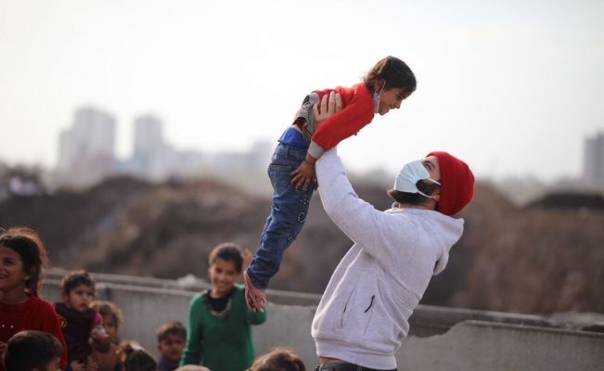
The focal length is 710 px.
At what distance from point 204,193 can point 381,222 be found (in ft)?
89.9

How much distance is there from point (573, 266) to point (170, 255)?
42.3ft

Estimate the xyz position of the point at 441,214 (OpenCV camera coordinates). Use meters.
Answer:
(0.57, 0.12, 2.92)

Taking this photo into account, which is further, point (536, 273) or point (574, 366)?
point (536, 273)

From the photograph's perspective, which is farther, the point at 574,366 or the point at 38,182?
the point at 38,182

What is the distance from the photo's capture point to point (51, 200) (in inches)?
1276

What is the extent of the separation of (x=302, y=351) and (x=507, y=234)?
20.3m

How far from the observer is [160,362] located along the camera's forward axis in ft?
17.5

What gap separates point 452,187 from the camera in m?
2.95

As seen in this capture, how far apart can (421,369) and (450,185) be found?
2.48 m

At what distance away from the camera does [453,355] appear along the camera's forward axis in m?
4.99

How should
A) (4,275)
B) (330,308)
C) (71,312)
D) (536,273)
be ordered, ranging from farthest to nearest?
(536,273)
(71,312)
(4,275)
(330,308)

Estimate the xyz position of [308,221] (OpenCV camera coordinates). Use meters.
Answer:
(0.22, 1.23, 24.67)

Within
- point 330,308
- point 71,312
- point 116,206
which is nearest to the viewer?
point 330,308

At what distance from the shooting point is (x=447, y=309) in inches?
223

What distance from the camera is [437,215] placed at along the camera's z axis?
291 cm

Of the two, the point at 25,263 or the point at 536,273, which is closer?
the point at 25,263

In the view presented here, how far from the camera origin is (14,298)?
3443mm

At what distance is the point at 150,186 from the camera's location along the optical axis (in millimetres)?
32719

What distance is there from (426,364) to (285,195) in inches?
99.0

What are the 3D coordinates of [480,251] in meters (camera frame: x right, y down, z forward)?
(5.97, 2.22, 23.92)

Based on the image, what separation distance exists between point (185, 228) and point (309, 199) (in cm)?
2243

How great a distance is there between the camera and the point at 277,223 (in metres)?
3.06
